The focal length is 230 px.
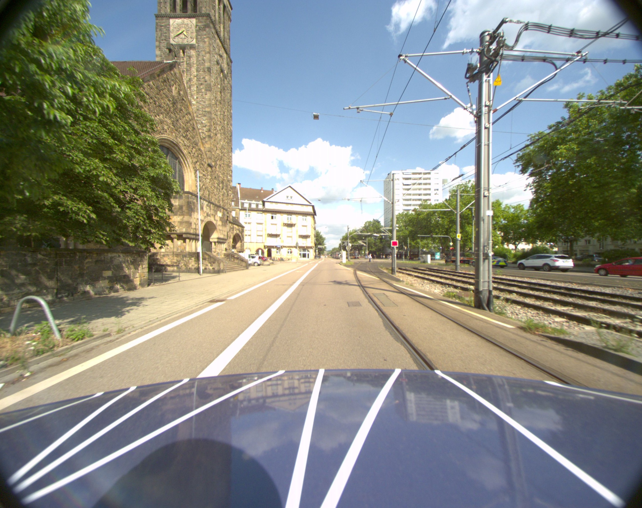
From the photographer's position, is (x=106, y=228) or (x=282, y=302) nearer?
(x=282, y=302)

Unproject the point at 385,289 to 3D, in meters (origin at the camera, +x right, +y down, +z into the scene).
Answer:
(2.85, 1.49, 10.13)

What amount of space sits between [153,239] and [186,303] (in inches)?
170

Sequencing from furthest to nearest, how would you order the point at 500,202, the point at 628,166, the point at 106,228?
the point at 500,202 > the point at 628,166 > the point at 106,228

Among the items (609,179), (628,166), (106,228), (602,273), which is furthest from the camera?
(609,179)

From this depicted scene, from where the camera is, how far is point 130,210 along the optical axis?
32.5ft

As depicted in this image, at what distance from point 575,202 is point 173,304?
40166 millimetres

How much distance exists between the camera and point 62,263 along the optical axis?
7.21m

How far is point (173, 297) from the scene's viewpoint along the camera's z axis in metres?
9.15

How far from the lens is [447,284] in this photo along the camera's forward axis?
42.6ft

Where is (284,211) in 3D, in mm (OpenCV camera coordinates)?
(-12061, -14082, 71607)

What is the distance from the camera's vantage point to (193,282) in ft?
44.5

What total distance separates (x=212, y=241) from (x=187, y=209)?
5.72 metres

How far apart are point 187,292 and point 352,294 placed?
7.45 meters

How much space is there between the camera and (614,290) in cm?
1003

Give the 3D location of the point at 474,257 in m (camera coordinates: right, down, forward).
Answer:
(4.30, 0.03, 6.36)

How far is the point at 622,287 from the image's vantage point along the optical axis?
10.4m

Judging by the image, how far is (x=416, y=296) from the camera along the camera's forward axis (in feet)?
28.3

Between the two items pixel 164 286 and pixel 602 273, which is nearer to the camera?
pixel 164 286

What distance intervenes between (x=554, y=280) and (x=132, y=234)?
22.1m

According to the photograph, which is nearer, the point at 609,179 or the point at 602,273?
the point at 602,273

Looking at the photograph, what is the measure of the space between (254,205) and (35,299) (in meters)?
65.7

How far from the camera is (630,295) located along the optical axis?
9.04 metres
